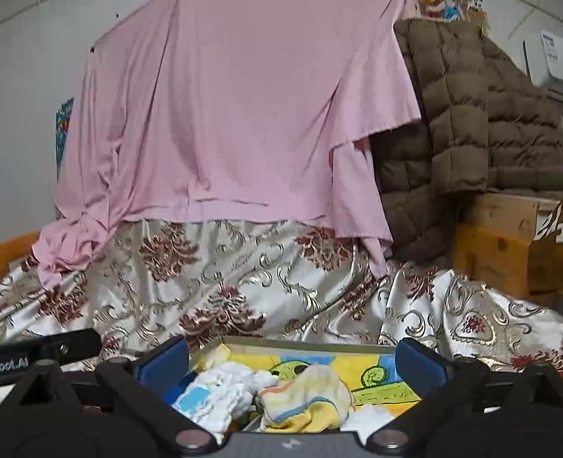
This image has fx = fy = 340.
Compute the norm of the vector from the spot at pixel (331, 284) to the spot at pixel (247, 147). In centimeters, please. Answer in JSON.
=> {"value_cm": 58.8}
Compute the norm of the vector from the spot at pixel (199, 409) to the spot at pixel (23, 141). In centimeters, please. Answer in JSON.
=> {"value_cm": 147.1}
Compute the norm of the vector from the spot at pixel (504, 355) to the spot at pixel (271, 92). In centimeters, please. Answer in JSON.
=> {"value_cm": 101.6}
What depth does the camera see the spot at pixel (331, 284) at? In centimeters, please. Answer in JSON.
=> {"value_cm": 67.4}
How far does the camera sit from the spot at pixel (23, 141)? In centimeters, please. Answer in JSON.
=> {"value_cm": 114.1}
From the camera, how far is the spot at pixel (504, 355)? In centimeters, please. Answer in JSON.
=> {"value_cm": 32.6}
